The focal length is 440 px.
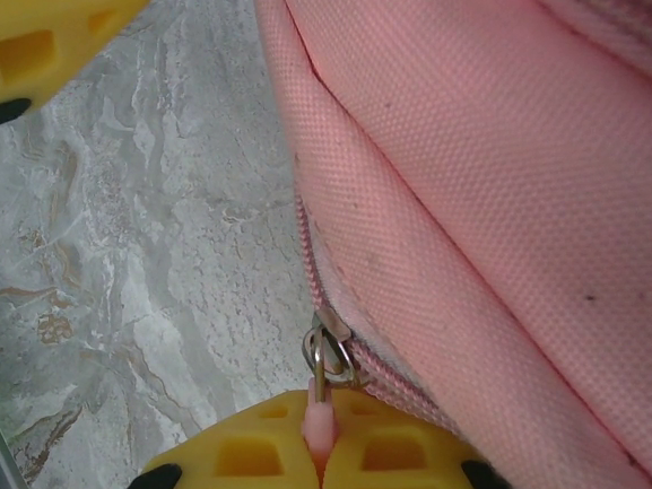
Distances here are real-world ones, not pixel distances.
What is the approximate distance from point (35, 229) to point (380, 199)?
255mm

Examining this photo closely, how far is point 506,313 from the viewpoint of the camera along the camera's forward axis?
0.064 m

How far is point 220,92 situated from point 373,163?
19.4 cm

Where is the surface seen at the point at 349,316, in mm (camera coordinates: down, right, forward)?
(13, 4, 81)

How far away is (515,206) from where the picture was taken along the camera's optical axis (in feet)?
0.200

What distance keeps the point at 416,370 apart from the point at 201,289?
0.156 m

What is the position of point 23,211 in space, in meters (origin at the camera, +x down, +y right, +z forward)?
(-0.020, -0.183, 0.259)

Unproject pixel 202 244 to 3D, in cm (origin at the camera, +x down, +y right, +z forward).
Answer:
(0.0, -6.1, 21.5)

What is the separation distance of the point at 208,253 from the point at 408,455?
0.529 feet

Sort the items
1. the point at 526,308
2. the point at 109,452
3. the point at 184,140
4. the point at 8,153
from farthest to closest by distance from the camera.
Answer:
the point at 8,153, the point at 184,140, the point at 109,452, the point at 526,308

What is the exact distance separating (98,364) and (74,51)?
17.4cm

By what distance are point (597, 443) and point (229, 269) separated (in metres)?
0.171

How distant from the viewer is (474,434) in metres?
0.063

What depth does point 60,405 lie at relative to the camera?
211 millimetres

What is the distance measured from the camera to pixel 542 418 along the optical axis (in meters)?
0.057

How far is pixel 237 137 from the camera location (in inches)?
8.99

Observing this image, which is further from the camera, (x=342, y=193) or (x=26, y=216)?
(x=26, y=216)

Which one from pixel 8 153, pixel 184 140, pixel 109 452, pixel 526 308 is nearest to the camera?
pixel 526 308

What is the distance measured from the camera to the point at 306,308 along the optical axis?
19.0cm

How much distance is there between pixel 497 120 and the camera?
2.43 inches

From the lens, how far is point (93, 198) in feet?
0.806

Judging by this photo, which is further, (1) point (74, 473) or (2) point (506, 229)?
(1) point (74, 473)
